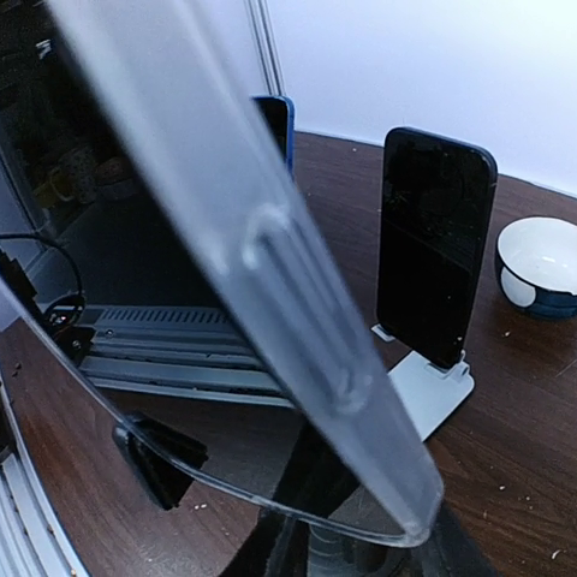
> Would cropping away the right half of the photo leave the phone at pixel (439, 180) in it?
No
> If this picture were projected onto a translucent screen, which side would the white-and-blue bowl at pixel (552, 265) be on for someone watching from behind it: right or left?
Left
